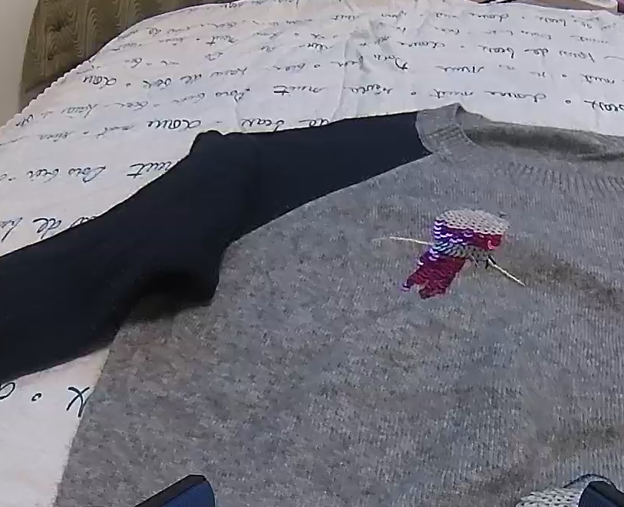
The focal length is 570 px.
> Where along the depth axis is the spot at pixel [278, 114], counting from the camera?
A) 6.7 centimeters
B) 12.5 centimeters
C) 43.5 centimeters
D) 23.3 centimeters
C
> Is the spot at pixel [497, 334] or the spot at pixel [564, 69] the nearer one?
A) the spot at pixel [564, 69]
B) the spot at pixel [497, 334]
B
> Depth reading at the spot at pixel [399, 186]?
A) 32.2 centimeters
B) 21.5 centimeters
A
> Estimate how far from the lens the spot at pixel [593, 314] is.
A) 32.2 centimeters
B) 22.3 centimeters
B
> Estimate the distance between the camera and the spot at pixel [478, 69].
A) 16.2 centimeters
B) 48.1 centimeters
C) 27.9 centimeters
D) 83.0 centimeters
B
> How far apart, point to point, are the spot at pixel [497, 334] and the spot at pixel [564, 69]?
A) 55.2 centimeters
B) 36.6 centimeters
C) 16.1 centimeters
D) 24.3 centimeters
B
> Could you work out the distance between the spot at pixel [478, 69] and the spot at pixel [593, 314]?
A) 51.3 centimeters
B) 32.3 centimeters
B
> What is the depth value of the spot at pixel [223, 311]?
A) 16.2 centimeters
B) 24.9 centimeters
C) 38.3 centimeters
B
